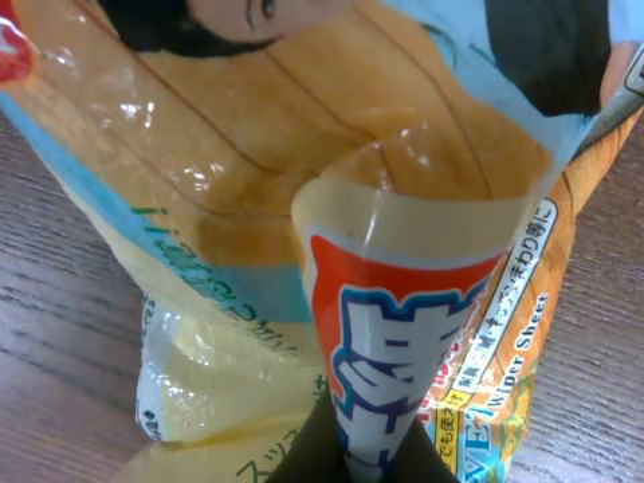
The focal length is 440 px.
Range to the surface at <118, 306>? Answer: Estimated at 12.9 centimeters.
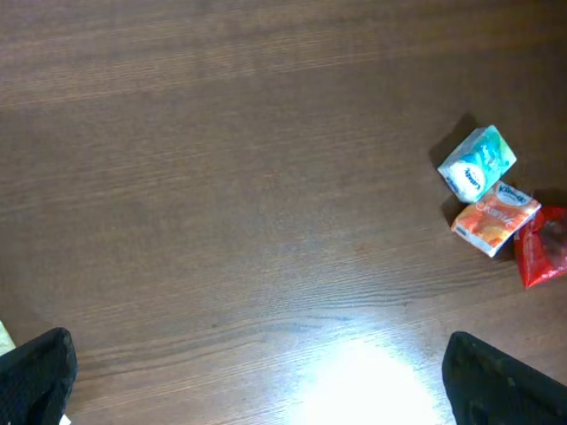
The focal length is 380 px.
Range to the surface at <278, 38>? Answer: Estimated at 41.0 centimeters.
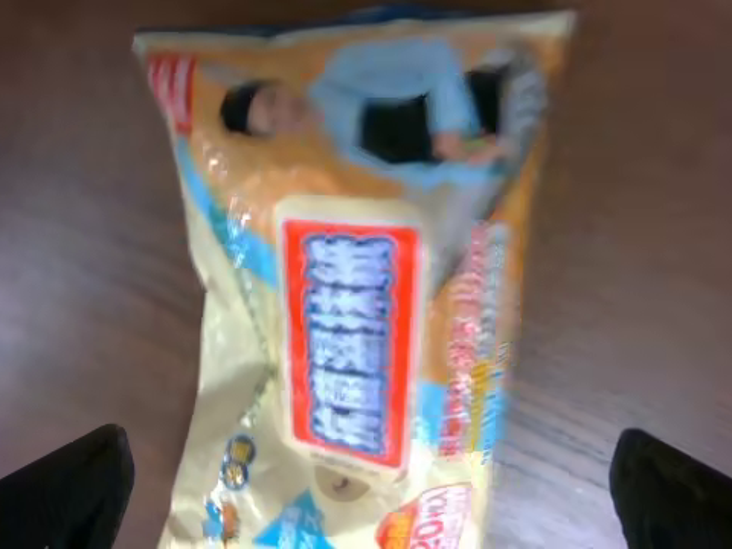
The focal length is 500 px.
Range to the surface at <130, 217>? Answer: Estimated at 20.0 centimeters.
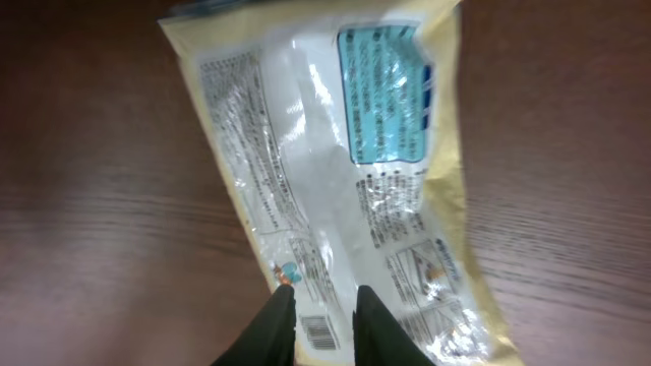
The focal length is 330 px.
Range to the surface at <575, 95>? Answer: Estimated at 16.0 centimeters.
